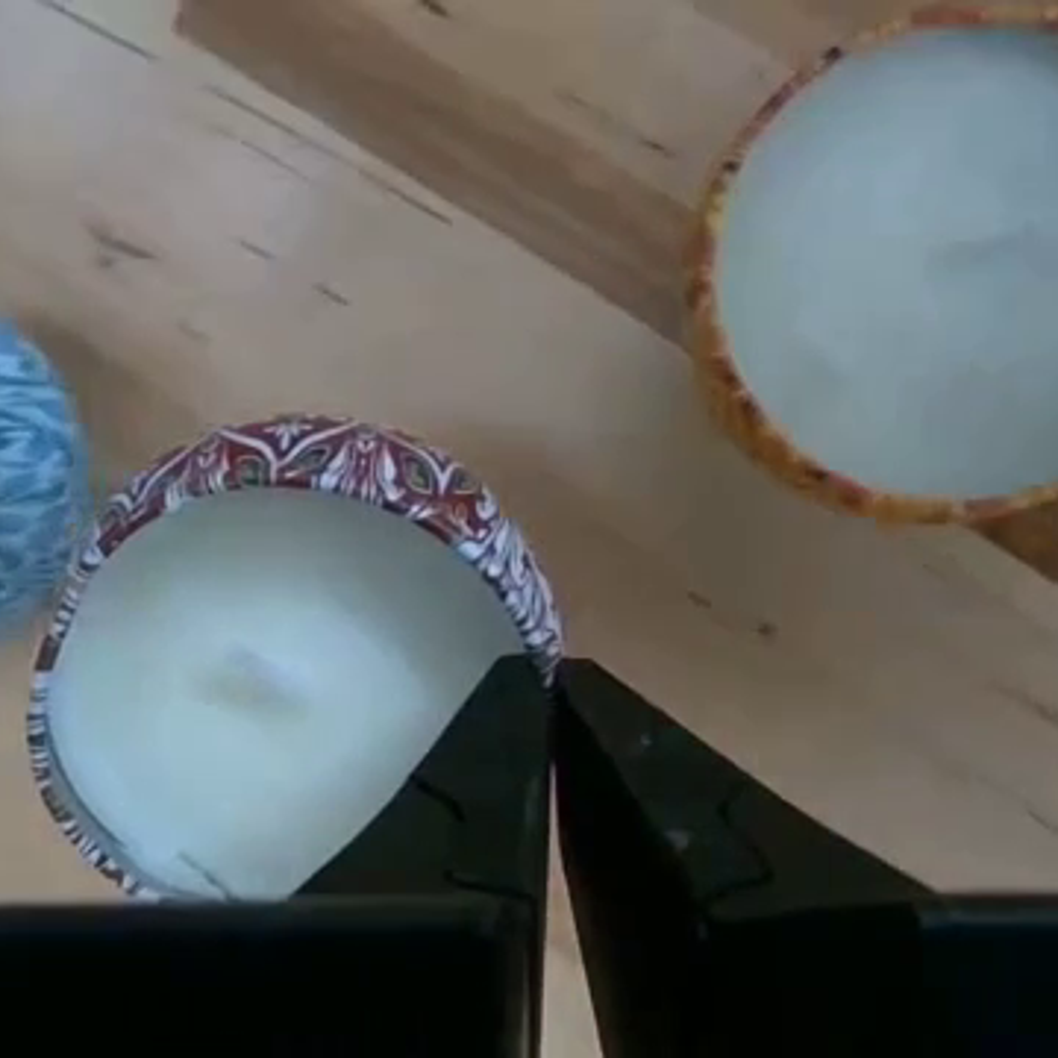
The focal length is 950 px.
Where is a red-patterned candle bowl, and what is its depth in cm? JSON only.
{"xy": [307, 589], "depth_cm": 11.4}
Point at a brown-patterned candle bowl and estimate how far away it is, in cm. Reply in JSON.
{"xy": [965, 280], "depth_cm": 11.1}
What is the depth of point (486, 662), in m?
0.114
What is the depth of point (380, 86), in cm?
16.1
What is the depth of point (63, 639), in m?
0.109
